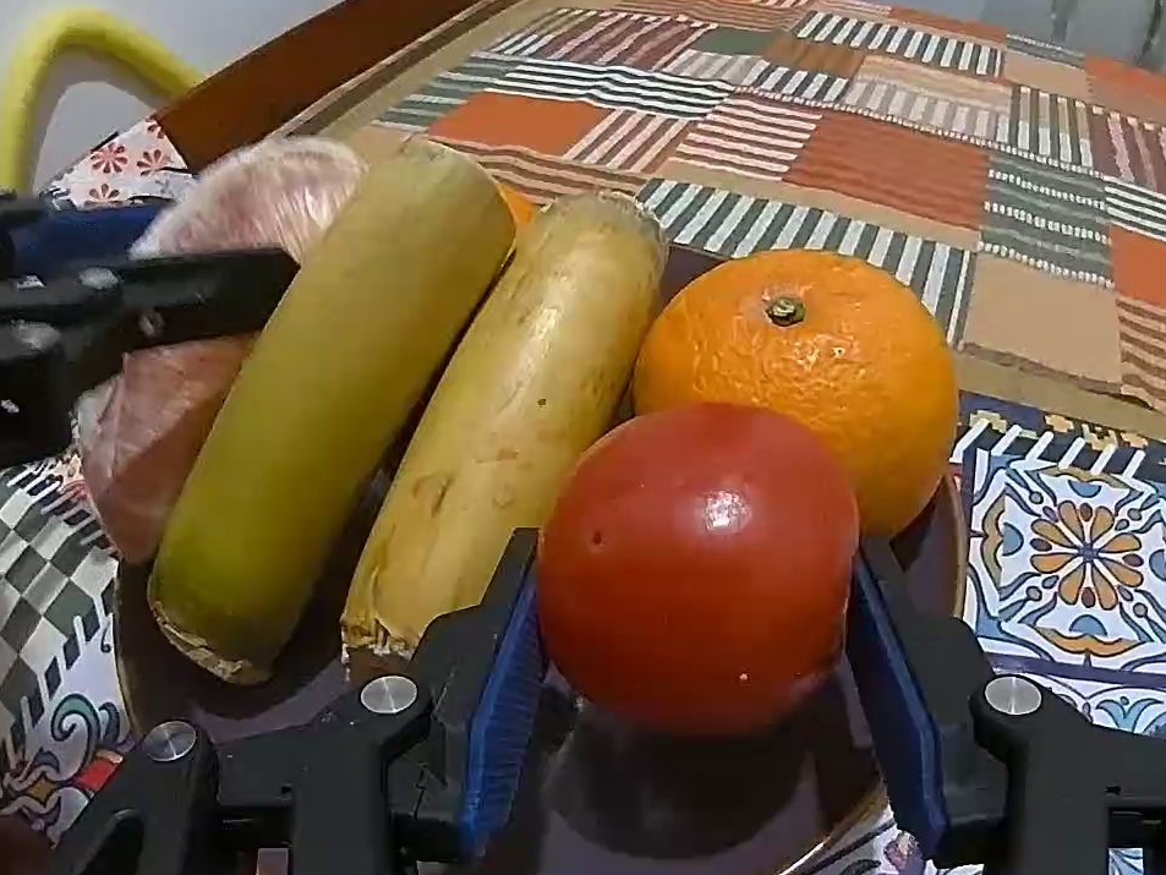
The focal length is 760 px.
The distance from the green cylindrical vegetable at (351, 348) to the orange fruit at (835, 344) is 8.7 cm.
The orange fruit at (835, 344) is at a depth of 13.1 cm.
